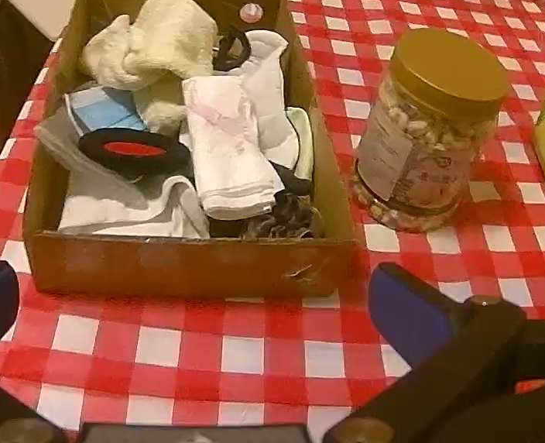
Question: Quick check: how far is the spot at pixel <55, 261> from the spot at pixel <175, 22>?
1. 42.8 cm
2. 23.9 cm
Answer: 2

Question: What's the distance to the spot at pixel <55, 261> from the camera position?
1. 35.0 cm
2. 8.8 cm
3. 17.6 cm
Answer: 1

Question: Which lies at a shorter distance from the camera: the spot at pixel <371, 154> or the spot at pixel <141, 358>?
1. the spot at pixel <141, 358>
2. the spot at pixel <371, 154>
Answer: 1

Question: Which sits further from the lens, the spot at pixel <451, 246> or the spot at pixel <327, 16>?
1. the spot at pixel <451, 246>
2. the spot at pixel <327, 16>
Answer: 2

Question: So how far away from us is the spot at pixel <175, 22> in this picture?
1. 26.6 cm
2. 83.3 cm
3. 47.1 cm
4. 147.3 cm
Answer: 3

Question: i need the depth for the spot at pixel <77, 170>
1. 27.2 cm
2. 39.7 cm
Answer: 2

